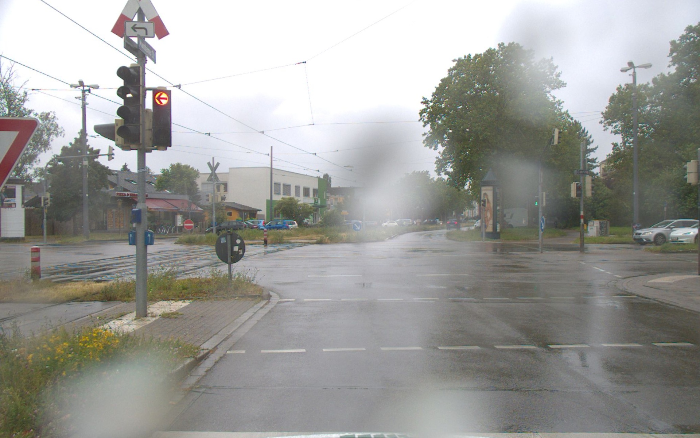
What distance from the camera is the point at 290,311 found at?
31.2 ft

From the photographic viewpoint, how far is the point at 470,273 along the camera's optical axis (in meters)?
16.0

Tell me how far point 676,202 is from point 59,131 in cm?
5655

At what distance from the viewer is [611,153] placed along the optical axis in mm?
45114

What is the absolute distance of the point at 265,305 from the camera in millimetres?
9994

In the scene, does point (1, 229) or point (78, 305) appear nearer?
point (78, 305)

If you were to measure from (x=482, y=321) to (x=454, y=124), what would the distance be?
43567mm

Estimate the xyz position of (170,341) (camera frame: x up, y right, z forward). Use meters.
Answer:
(-1.30, -1.99, 6.35)

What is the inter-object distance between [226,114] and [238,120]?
0.68ft

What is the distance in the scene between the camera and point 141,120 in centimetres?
843

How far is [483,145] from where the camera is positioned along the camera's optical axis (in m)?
49.3

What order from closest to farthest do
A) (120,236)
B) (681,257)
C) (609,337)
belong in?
1. (609,337)
2. (681,257)
3. (120,236)

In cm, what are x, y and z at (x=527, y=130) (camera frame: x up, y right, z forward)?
(677, 1441, 4938)

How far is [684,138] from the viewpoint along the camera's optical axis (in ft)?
143

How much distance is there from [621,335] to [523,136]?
4354cm

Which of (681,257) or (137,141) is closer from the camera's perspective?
(137,141)

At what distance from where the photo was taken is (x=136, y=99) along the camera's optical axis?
8.65m

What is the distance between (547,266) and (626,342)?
1080cm

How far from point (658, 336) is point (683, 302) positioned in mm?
3592

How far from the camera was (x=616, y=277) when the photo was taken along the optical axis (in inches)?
604

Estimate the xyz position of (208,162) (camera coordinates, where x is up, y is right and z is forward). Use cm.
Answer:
(328, -956, 3821)

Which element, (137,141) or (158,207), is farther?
(158,207)

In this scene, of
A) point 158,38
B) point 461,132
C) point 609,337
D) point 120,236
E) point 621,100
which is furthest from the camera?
point 120,236
